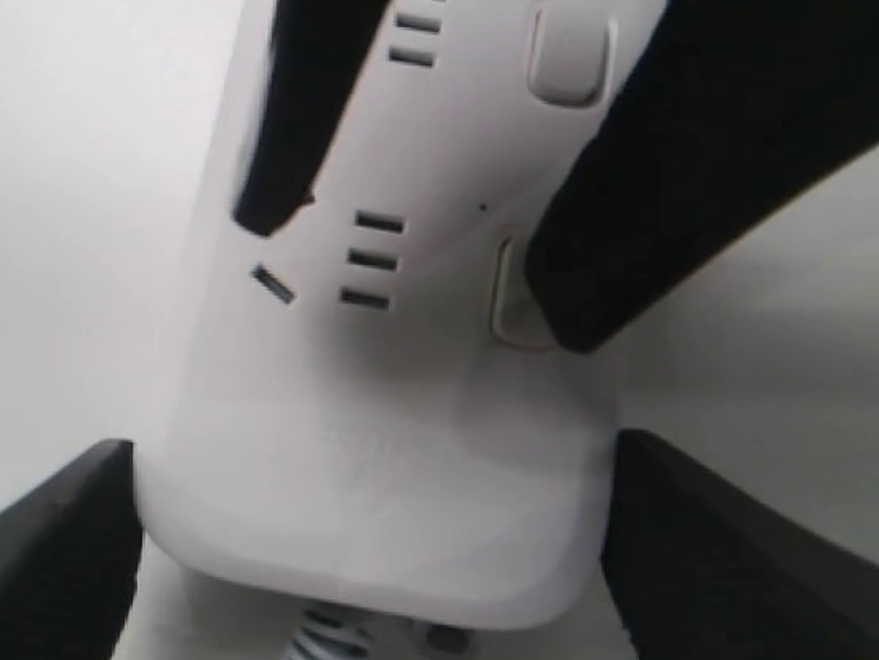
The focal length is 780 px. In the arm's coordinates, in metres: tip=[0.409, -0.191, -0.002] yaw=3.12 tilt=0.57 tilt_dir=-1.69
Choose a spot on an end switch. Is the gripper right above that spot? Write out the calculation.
End switch: pixel (501, 294)
Going straight down, the gripper lands at: (375, 523)
Offset right in the picture ≈ 0.017 m
Offset up in the picture ≈ 0.033 m
Picture right, in the arm's axes = (cos(yaw), sin(yaw)) = (cos(3.12), sin(3.12)) = (-1.000, 0.022)
Picture up, in the arm's axes = (-sin(yaw), cos(yaw)) = (-0.022, -1.000)
Move = offset right × picture right + offset up × picture up = 0.017 × (-1.000, 0.022) + 0.033 × (-0.022, -1.000) = (-0.018, -0.033) m
New position = tip + move = (0.409, -0.191) + (-0.018, -0.033) = (0.391, -0.224) m
Length of the move = √((-0.018)² + (-0.033)²) = 0.038 m
Lined up (within 0.02 m)? 0.038 ≥ 0.02, so no
